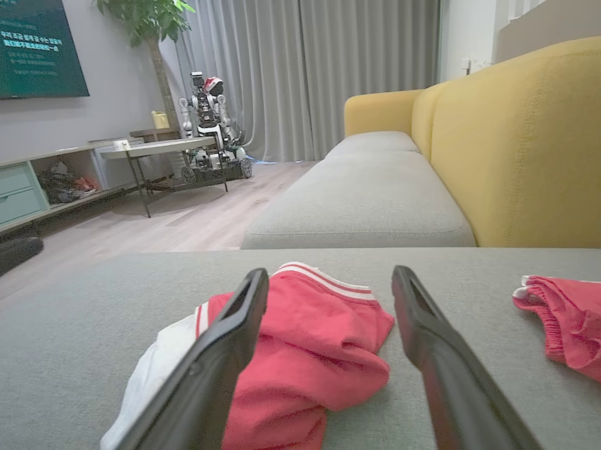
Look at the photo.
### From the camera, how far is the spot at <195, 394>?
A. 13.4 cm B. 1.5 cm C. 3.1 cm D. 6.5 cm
D

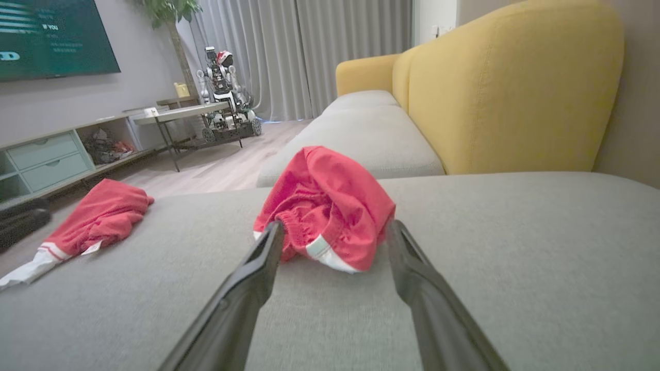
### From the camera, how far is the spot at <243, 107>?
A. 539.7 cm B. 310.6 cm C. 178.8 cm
B

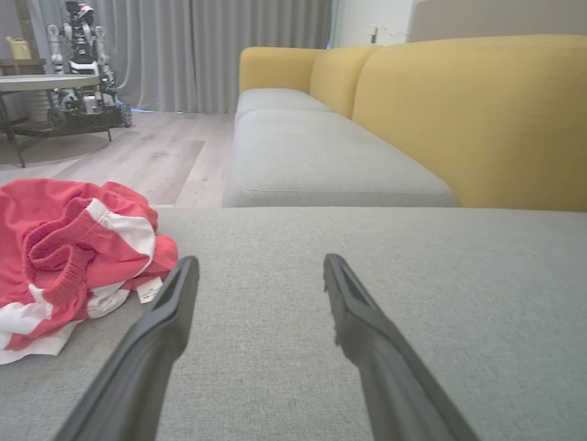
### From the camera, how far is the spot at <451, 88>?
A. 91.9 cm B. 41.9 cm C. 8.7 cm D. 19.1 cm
A

